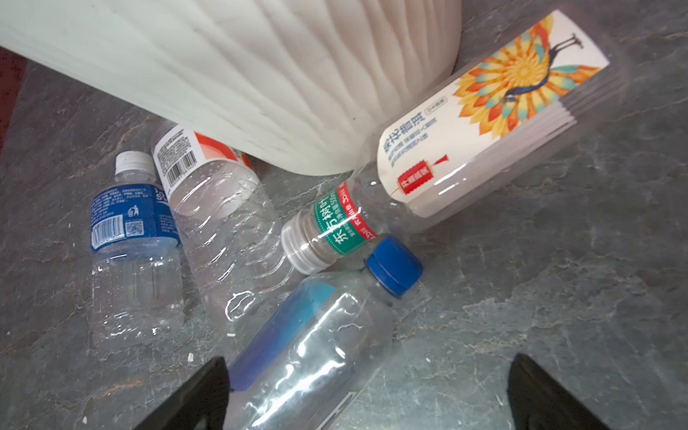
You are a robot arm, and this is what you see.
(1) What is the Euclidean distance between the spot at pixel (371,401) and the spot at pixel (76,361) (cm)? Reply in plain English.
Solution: Best guess: 32.9 cm.
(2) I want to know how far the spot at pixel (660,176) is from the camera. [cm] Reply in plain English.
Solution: 15.9 cm from the camera.
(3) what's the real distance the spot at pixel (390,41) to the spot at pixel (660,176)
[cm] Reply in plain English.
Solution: About 17.0 cm.
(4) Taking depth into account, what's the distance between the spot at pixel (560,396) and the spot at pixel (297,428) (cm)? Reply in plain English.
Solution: Straight line: 13.7 cm.
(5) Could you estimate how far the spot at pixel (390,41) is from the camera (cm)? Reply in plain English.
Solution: The depth is 13.9 cm.
